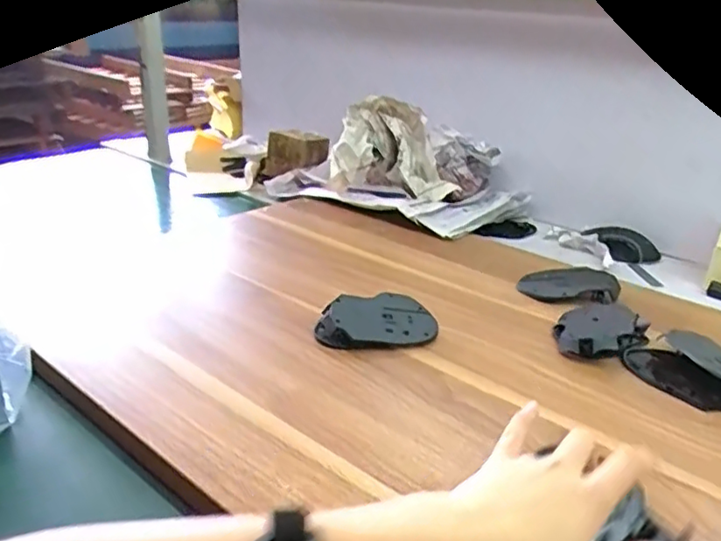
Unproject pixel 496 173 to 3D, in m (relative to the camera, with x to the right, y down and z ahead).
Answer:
(0.242, -0.172, 1.107)

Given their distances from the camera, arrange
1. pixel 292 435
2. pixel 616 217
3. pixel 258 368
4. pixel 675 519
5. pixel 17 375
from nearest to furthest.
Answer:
pixel 675 519 < pixel 292 435 < pixel 17 375 < pixel 258 368 < pixel 616 217

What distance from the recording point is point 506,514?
1.127ft

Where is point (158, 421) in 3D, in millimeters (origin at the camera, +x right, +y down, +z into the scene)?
(-165, 123, 509)

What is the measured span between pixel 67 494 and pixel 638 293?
634mm

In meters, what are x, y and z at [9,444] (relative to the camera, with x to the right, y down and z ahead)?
(-0.296, 0.146, 0.524)

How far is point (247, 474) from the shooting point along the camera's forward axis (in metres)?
0.46

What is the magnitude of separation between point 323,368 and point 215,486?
0.562 feet

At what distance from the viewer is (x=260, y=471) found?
0.46 meters

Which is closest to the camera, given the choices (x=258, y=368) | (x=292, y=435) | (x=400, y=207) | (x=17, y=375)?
(x=292, y=435)

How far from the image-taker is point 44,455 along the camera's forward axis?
1.675ft

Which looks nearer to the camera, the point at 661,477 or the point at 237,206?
the point at 661,477

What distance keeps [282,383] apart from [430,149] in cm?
63.0

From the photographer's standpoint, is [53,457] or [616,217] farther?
[616,217]

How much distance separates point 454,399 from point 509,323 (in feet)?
0.52

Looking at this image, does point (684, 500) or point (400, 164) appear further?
point (400, 164)

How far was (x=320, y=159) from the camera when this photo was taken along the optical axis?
129.3cm

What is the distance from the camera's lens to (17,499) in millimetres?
493

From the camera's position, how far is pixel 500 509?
34.5cm

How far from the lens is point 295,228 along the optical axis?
0.87m

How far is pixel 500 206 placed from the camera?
3.492 ft

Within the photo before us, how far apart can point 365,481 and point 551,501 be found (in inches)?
5.66

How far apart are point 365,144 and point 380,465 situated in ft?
2.23
